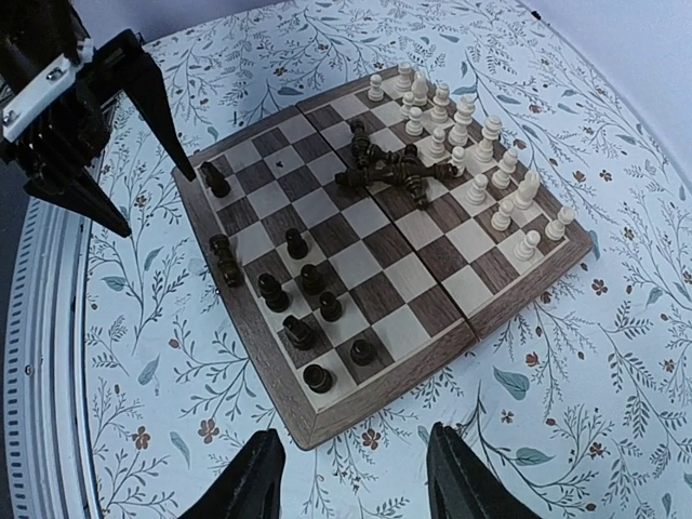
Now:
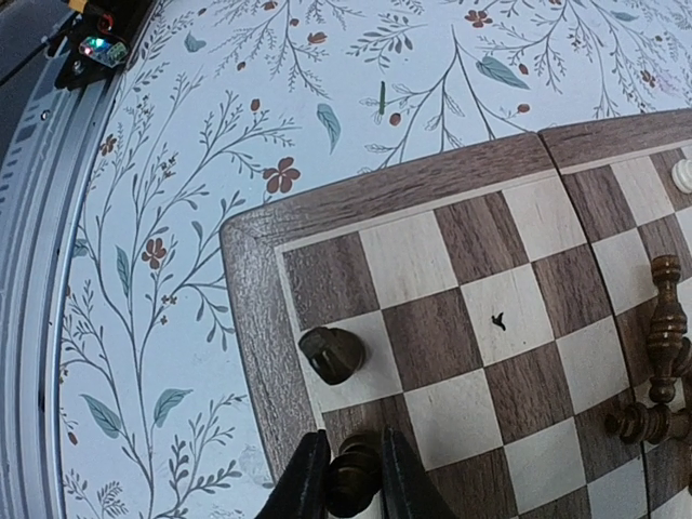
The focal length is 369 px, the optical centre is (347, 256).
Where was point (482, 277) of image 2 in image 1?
[271, 153]
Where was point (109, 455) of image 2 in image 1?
[117, 302]
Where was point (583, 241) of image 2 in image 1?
[314, 132]
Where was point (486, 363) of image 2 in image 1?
[276, 178]
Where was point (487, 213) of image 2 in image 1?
[271, 135]
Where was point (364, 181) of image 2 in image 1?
[225, 139]
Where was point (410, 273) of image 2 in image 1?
[243, 160]
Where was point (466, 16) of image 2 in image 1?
[274, 72]
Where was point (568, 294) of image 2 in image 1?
[309, 149]
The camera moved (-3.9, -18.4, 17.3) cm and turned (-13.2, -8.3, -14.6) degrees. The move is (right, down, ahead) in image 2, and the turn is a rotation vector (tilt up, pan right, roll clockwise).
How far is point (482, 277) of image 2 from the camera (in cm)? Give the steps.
In image 1: (271, 153)
Lens distortion: small
Without the rotation = (271, 153) rotated by (13.2, 8.3, 14.6) degrees = (362, 45)
Shift in y = 45 − 277 = -232 px
Pixels from centre = 45 − 256 = -211 px
Depth = (focal length × move down − pixels from centre × move ahead) ÷ shift = (369 × (-18.4) − (-211) × 17.3) ÷ (-232) = (-6789.6 − (-3650.3)) ÷ (-232) = -3139.3 ÷ (-232) = 13.5 cm
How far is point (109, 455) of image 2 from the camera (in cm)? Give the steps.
In image 1: (117, 302)
Lens distortion: too large to triangulate
Depth ≈ 14.8 cm
